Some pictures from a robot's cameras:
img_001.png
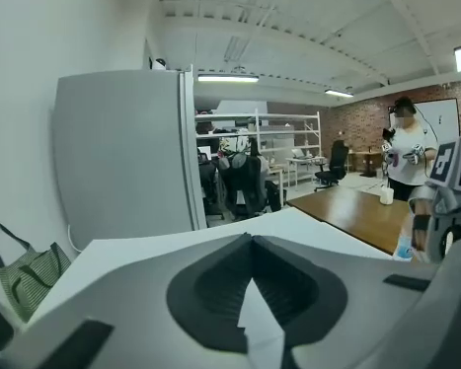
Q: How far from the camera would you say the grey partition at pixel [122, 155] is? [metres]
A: 0.52 m
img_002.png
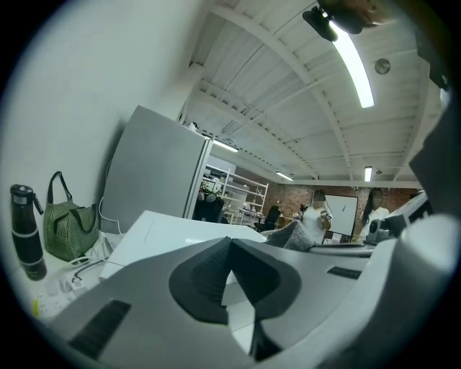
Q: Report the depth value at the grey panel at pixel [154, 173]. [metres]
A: 0.61 m
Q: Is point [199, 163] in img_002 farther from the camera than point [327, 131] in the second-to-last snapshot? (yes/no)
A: No
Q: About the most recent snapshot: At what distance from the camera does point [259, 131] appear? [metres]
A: 2.68 m
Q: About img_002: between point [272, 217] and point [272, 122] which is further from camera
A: Point [272, 217]
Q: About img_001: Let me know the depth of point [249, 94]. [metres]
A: 3.69 m
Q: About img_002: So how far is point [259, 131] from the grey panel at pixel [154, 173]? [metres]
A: 2.76 m
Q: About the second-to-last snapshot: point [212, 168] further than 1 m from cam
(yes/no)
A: Yes
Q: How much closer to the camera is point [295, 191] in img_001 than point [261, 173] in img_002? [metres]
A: 1.89 m
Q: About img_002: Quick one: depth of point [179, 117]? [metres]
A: 1.39 m
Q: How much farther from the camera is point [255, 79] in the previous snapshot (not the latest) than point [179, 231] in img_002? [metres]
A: 2.30 m
